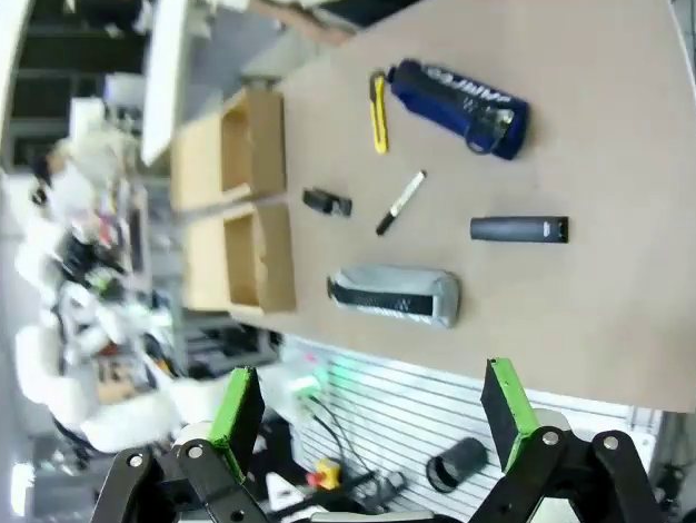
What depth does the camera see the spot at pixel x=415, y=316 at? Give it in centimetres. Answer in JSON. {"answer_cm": 56.7}
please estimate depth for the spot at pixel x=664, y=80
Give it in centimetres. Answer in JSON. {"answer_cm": 31.8}
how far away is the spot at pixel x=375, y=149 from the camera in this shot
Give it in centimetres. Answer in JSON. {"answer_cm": 68.4}
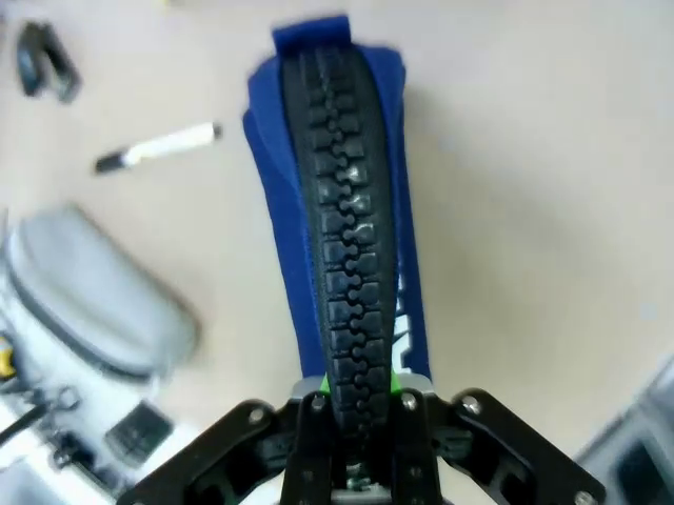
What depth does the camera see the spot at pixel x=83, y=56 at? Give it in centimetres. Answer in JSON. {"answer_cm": 27.8}
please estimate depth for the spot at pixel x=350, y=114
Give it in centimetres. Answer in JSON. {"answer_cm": 8.2}
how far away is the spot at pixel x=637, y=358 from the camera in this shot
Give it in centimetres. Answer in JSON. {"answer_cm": 23.5}
